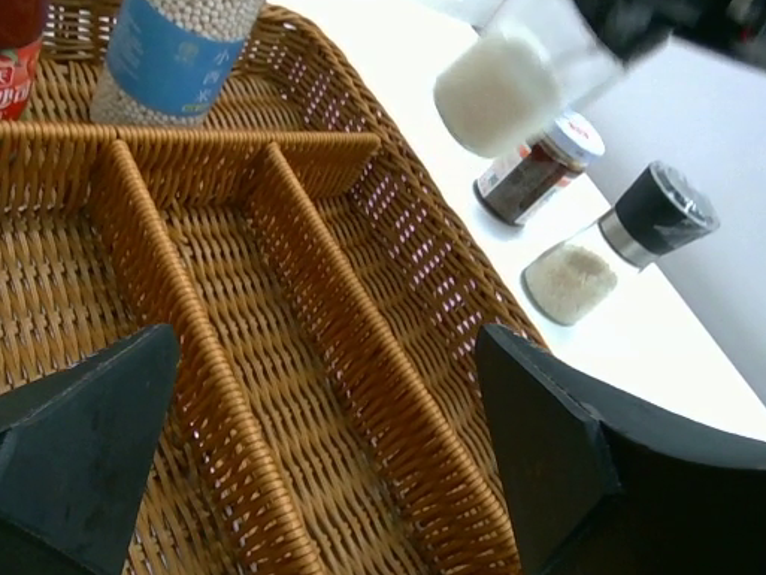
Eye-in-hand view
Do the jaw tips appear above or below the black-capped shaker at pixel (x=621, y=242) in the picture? below
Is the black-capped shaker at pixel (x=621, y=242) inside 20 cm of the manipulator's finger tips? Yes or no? no
